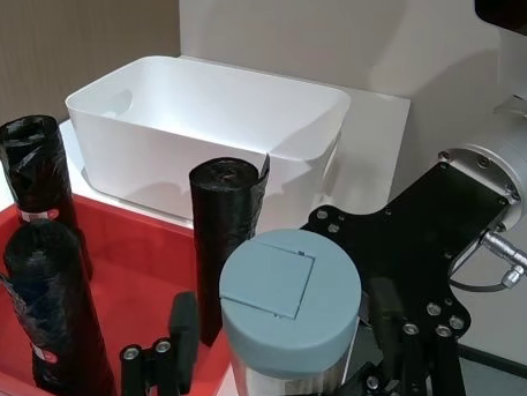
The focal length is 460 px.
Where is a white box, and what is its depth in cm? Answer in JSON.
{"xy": [164, 114], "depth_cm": 68.1}
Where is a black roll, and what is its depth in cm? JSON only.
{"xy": [228, 186], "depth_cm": 30.1}
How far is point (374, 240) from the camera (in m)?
0.223
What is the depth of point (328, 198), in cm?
56.9
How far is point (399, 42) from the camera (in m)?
0.839
